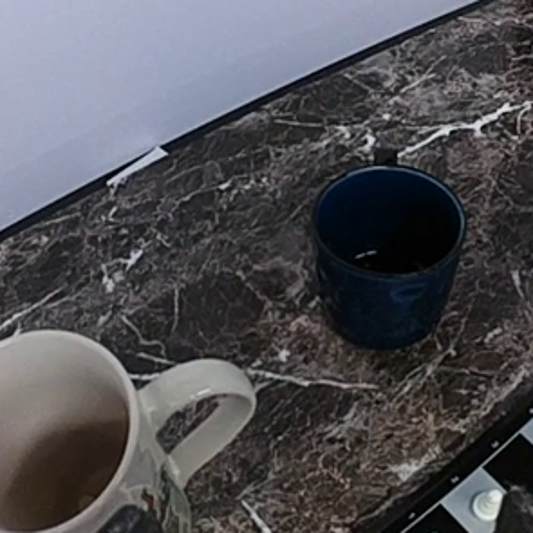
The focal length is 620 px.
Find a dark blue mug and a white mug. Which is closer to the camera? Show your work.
Dark blue mug: at (387, 253), depth ≈ 41.9 cm
White mug: at (53, 448), depth ≈ 28.1 cm
Depths: 28.1 < 41.9
Answer: white mug
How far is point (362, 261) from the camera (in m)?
0.417
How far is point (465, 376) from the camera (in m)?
0.371
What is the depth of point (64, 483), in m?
0.294
